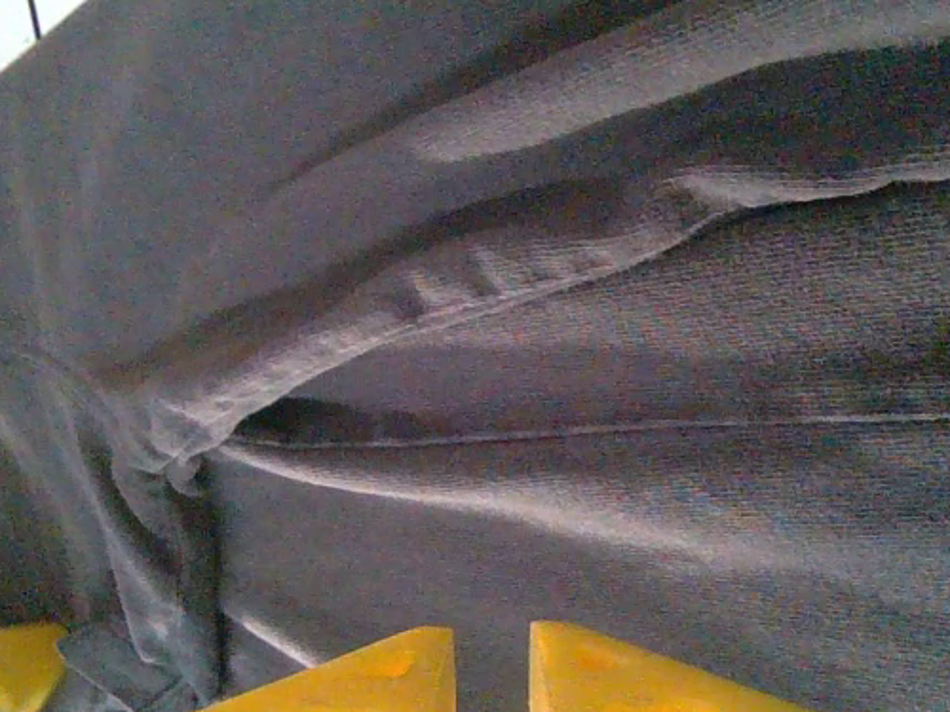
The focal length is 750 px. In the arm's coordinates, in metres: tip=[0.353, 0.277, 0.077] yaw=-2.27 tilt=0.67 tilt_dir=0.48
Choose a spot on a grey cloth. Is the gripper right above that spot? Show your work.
Grey cloth: pixel (667, 475)
Going straight down, the gripper lands at: (668, 520)
Gap right in the picture ≈ -0.001 m
Gap up in the picture ≈ 0.009 m
Picture right, in the arm's axes = (cos(yaw), sin(yaw)) = (cos(-2.27), sin(-2.27)) = (-0.644, -0.765)
Picture up, in the arm's axes = (-sin(yaw), cos(yaw)) = (0.765, -0.644)
Move = gap right × picture right + gap up × picture up = -0.001 × (-0.644, -0.765) + 0.009 × (0.765, -0.644) = (0.008, -0.005) m
Goal = tip + move = (0.353, 0.277) + (0.008, -0.005) = (0.361, 0.272) m
Distance to move = √(0.008² + (-0.005)²) = 0.009 m
Lined up (within 0.02 m)? 0.009 < 0.02, so yes
